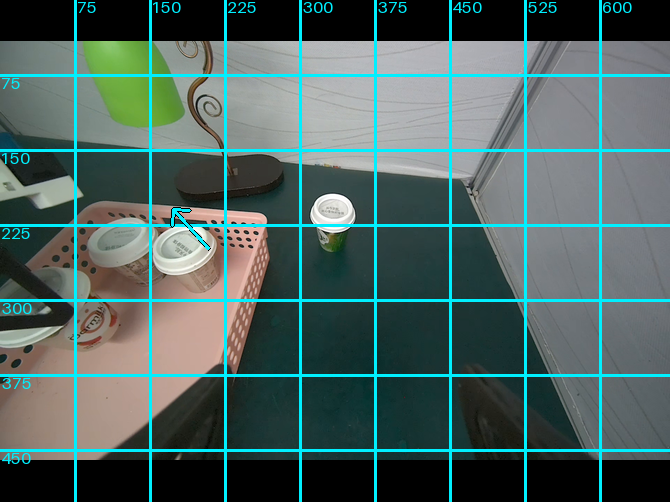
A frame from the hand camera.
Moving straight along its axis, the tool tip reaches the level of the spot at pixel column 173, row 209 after 263 mm.
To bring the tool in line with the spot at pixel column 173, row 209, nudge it left.
